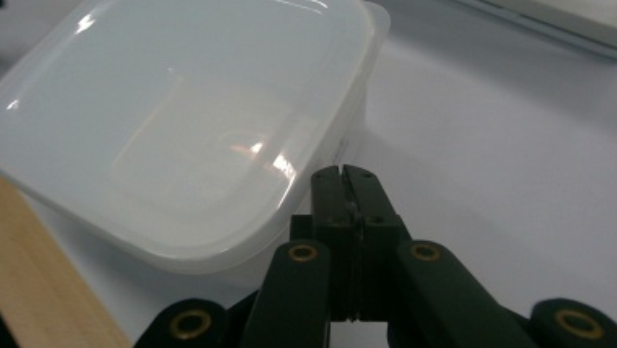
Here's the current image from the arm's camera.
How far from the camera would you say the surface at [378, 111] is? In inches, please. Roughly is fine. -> 7 in
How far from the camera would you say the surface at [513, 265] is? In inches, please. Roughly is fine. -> 5 in
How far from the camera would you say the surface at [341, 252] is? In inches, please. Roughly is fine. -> 3 in
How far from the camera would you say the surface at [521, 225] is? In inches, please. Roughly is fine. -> 6 in
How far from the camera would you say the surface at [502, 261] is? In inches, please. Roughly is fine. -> 5 in
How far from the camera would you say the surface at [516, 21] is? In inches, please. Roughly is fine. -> 7 in
